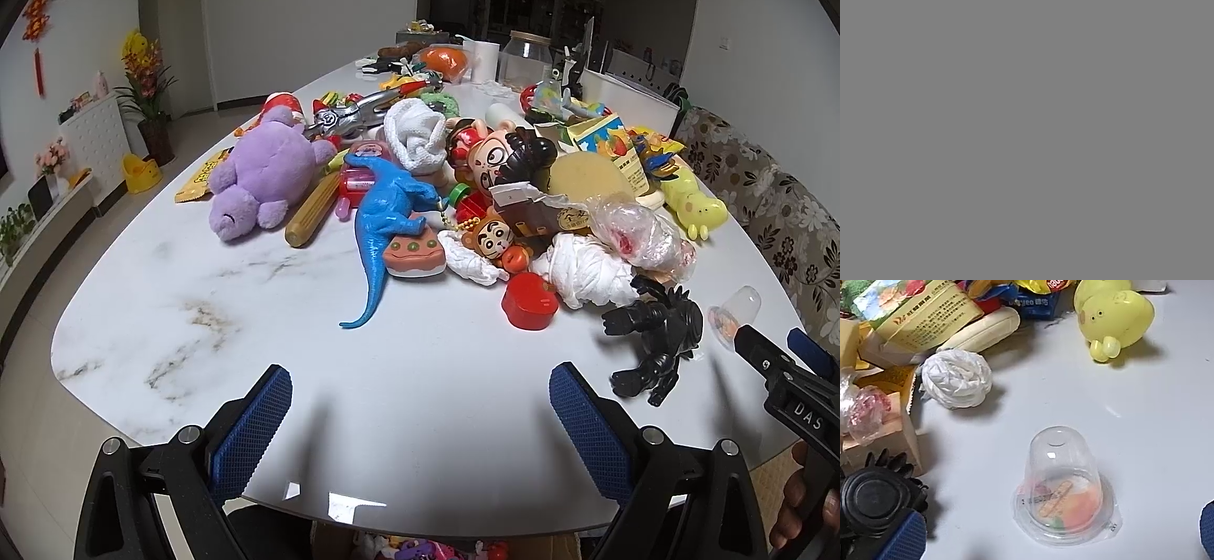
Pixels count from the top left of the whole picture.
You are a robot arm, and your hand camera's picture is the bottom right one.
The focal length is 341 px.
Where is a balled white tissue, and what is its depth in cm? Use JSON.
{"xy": [958, 379], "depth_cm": 18.4}
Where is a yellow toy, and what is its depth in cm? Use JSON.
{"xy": [1113, 307], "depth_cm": 22.0}
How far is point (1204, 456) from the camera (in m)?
0.178
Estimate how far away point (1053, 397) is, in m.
0.222
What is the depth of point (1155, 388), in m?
0.226
